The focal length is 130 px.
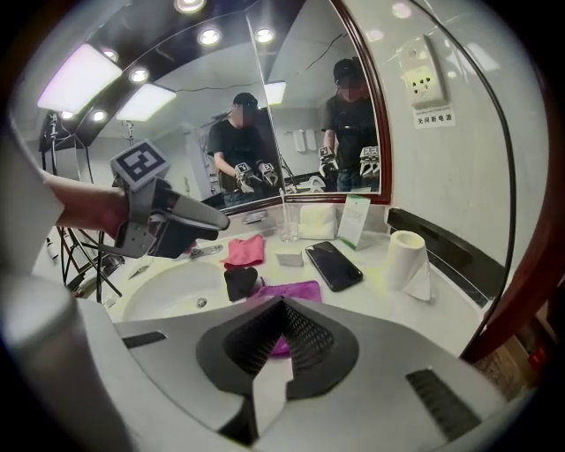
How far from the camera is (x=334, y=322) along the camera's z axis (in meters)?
0.06

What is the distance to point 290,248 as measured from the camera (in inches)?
16.74

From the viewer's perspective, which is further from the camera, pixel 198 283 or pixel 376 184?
pixel 198 283

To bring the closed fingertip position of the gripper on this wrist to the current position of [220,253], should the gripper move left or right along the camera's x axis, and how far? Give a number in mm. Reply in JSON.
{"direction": "left", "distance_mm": 241}

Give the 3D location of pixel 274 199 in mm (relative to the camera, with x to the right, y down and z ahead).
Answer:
(-39, -122, 541)

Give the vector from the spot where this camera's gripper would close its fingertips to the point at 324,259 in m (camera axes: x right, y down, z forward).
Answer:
(0.109, 0.025, 0.220)

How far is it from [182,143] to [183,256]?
1977 mm

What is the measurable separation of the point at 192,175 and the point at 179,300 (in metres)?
1.89

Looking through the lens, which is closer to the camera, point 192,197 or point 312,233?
point 312,233

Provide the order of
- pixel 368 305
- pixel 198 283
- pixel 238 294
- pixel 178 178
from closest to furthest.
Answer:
pixel 368 305, pixel 238 294, pixel 198 283, pixel 178 178

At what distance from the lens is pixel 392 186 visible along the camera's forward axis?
1.013ft

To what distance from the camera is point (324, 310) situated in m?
0.08

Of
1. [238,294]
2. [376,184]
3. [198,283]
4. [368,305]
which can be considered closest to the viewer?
[368,305]

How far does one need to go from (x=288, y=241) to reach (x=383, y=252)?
0.30 meters

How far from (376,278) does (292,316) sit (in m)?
0.25

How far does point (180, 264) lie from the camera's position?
45.6 centimetres

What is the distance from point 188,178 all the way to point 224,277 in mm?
2044

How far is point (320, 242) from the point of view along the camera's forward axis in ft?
1.39

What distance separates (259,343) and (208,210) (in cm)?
16.7

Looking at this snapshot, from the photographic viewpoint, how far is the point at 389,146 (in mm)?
267

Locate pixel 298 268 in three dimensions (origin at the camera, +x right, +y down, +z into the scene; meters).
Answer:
(0.038, 0.102, 0.334)

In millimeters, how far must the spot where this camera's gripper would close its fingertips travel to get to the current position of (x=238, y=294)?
211

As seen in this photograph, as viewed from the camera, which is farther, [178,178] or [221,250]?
[178,178]

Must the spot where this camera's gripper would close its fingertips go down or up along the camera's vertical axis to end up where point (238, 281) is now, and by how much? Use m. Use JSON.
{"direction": "down", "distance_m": 0.062}

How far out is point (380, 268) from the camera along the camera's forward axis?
0.27 meters

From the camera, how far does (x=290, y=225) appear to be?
0.48 m

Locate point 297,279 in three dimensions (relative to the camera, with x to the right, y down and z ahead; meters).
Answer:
(0.032, 0.118, 0.300)
